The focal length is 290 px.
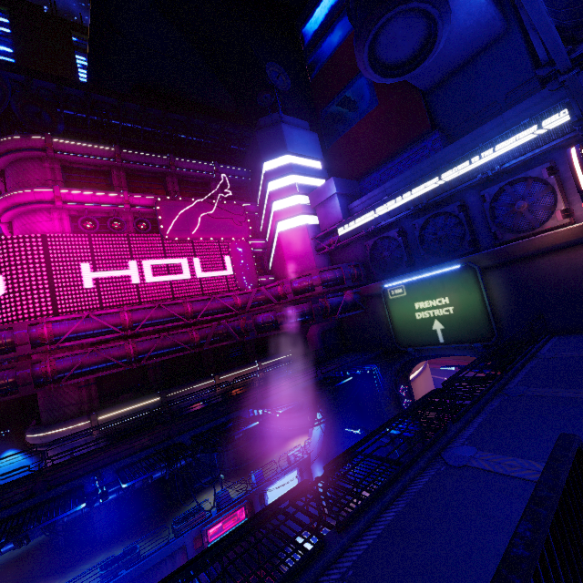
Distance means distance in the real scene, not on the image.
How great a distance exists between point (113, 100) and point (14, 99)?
11.8 m

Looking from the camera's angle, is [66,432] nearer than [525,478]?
No

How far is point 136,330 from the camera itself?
912 inches

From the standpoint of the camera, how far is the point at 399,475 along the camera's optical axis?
23.1ft

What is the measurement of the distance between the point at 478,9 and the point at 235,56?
3355 cm

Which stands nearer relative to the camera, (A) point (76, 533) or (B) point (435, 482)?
(B) point (435, 482)

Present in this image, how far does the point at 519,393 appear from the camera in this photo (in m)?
10.3

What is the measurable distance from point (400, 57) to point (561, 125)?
1106 cm

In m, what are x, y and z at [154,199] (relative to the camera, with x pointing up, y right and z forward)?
(9.13, -13.54, 28.80)

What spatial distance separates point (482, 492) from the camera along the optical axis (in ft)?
20.1

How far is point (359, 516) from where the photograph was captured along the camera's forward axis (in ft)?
19.9

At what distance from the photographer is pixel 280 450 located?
30.4m

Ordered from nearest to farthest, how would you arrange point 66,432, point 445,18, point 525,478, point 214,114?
point 525,478 < point 445,18 < point 66,432 < point 214,114

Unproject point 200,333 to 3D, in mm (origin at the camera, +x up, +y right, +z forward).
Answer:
(-3824, -8182, 26312)

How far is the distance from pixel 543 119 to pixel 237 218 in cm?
2648

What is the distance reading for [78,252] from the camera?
77.0 ft

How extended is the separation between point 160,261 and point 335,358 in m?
18.7

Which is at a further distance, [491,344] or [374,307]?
[374,307]

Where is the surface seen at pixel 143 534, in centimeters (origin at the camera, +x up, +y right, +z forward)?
(-1802, -1099, 2164)

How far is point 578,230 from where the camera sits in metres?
15.7

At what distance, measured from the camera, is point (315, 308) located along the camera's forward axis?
2372 cm

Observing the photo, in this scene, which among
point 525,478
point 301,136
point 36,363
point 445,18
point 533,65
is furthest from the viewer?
point 301,136

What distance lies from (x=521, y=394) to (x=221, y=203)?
30.4 m
